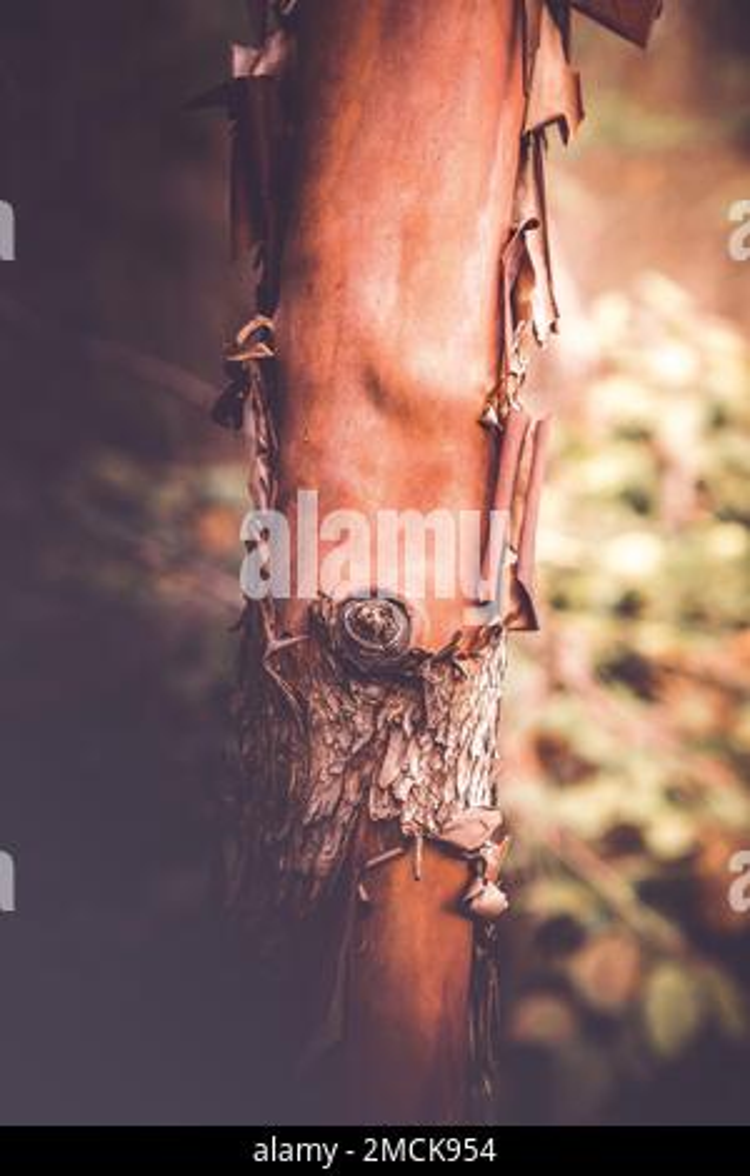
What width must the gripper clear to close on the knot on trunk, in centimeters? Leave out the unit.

2.9

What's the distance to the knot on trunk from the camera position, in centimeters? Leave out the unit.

60.6

